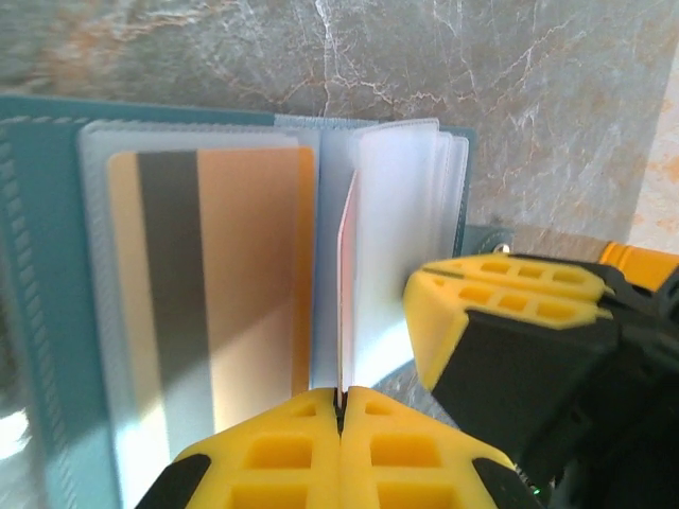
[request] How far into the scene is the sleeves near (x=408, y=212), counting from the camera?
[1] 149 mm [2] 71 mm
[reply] [1] 149 mm
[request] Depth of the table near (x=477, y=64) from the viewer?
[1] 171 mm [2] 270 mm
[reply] [1] 171 mm
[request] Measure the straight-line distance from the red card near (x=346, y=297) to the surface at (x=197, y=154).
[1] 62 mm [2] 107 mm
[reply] [1] 62 mm
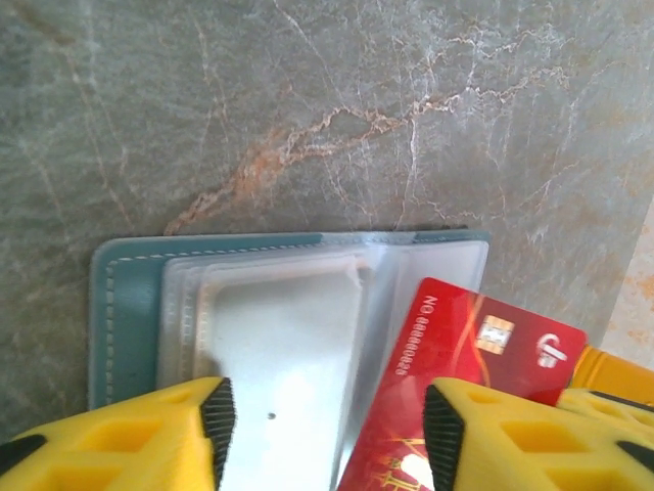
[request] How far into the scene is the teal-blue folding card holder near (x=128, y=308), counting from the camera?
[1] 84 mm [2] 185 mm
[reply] [1] 84 mm
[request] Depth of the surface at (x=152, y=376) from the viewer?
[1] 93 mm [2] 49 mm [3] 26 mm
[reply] [1] 93 mm
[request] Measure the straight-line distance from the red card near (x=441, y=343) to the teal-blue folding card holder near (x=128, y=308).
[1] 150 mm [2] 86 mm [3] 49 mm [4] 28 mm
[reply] [2] 86 mm
